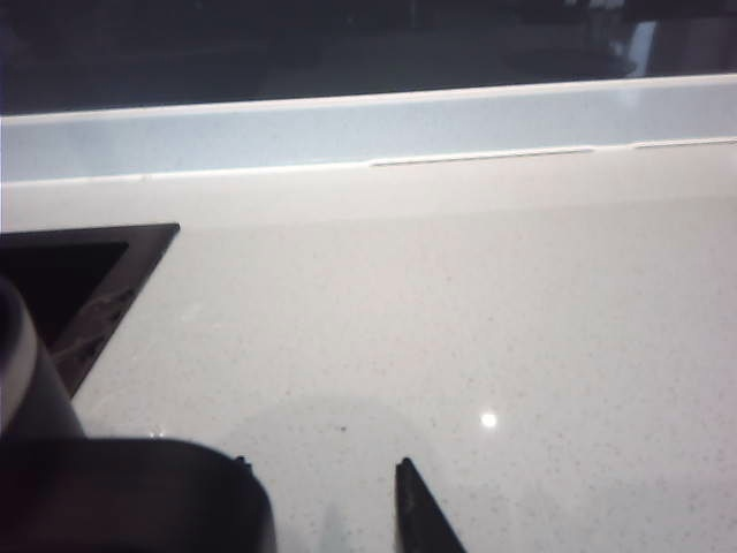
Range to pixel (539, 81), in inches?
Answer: 17.3 in.
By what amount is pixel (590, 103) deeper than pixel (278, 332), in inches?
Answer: 6.7 in.
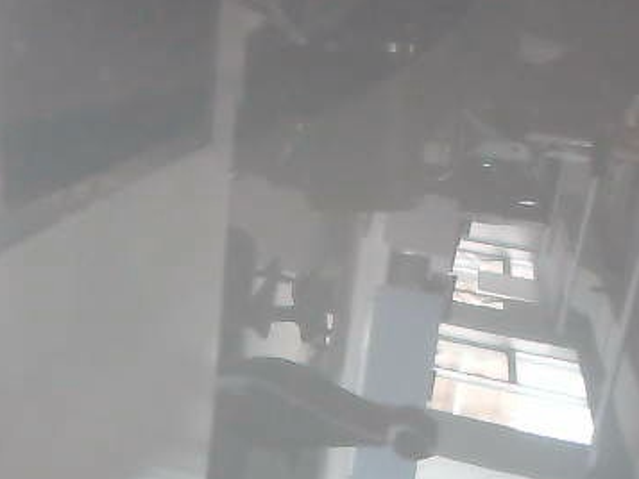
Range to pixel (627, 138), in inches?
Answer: 12.5 in.
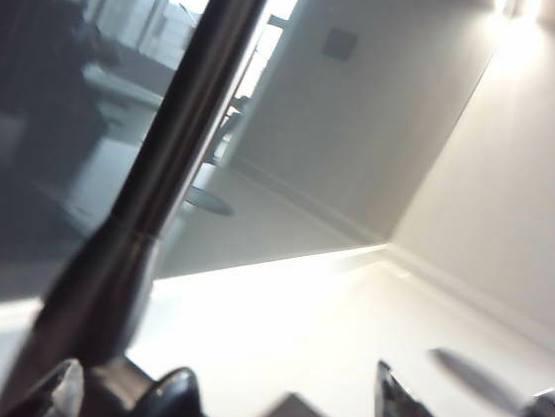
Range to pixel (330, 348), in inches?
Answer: 21.7 in.
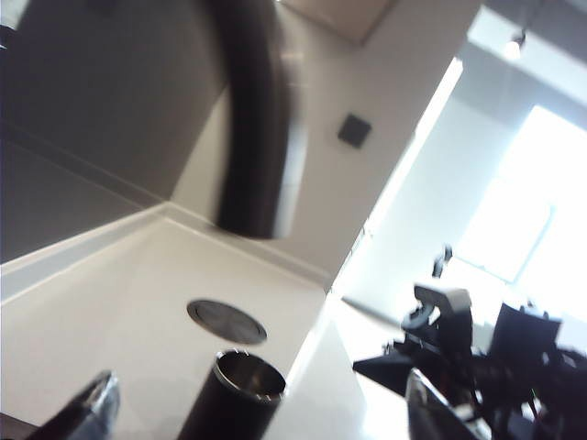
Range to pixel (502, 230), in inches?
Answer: 161.5 in.
